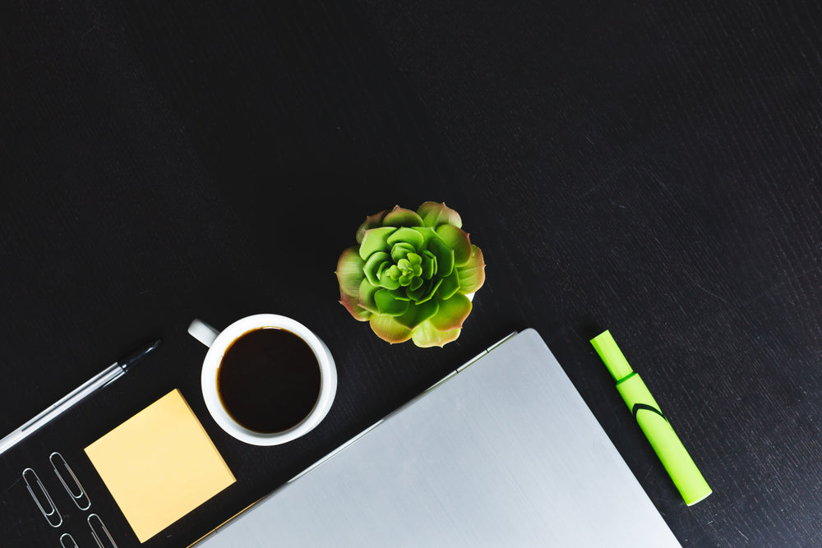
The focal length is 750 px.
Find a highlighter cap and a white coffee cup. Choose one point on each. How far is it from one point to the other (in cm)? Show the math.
Highlighter cap: pixel (611, 356), depth: about 52.6 cm
White coffee cup: pixel (228, 340), depth: about 48.9 cm
Offset across the image: about 26.2 cm
Depth offset = 52.6 - 48.9 = 3.7 cm
Distance = sqrt(offset across the image^2 + depth offset^2) = sqrt(26.2^2 + 3.7^2) = 26.5 cm
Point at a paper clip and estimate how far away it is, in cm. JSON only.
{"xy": [46, 498], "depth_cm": 53.7}
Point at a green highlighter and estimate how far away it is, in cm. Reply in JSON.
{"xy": [652, 421], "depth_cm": 52.4}
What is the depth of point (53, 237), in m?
0.541
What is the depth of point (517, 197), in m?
0.538
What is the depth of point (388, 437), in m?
0.496
